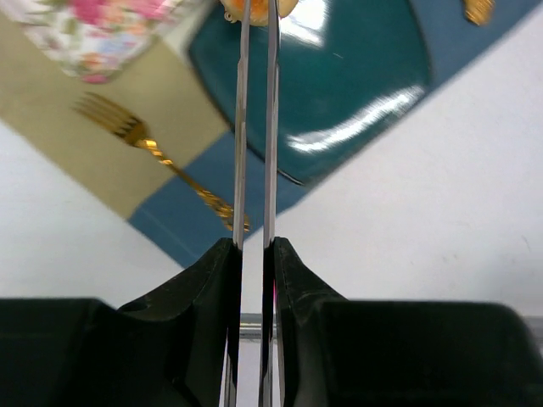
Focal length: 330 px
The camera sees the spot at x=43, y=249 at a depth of 0.35 m.
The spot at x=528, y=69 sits 0.35 m from the camera.
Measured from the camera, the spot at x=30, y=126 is 0.29 m away.
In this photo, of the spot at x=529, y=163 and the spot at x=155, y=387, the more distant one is the spot at x=529, y=163.
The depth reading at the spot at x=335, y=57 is 0.30 m.
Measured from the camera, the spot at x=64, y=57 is 0.27 m away.
